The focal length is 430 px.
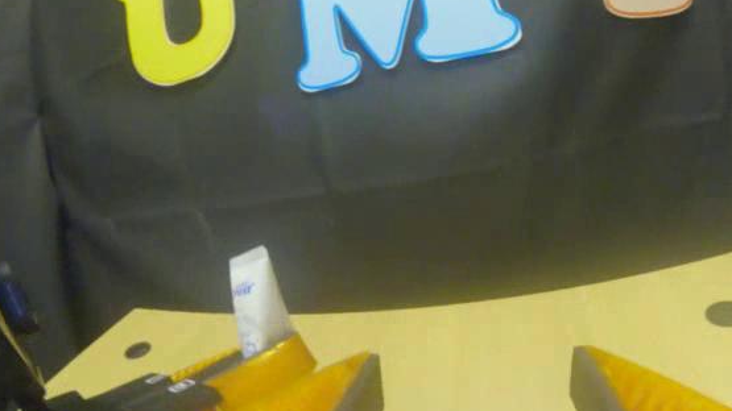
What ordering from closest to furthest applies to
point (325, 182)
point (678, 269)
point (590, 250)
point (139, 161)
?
point (678, 269) < point (590, 250) < point (325, 182) < point (139, 161)

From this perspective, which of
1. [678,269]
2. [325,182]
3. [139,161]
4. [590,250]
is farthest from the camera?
[139,161]

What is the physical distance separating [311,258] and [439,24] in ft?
1.488

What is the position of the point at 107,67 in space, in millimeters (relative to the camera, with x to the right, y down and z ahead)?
(-567, -318, 755)

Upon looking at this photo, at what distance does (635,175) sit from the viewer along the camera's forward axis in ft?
1.651

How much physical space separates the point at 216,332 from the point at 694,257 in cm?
72.6

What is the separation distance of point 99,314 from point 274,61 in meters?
0.836

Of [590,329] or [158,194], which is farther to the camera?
[158,194]

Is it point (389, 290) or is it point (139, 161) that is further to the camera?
point (139, 161)

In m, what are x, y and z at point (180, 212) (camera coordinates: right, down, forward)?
(-0.366, 0.014, 0.793)

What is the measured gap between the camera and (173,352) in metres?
0.556

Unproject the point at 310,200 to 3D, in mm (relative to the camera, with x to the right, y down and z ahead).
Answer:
(-87, -9, 679)

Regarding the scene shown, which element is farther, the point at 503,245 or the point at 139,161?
the point at 139,161

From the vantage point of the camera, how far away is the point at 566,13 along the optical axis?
0.456 meters

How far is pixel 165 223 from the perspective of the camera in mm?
818

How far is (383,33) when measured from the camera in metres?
0.553

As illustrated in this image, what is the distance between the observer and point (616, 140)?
1.631 ft

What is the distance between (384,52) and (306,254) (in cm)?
38.2

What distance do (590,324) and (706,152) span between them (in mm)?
325

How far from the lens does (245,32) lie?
2.064 ft

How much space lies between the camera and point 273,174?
2.259 ft

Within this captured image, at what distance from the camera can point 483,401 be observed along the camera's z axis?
0.348 m

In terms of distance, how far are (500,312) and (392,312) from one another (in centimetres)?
14.4
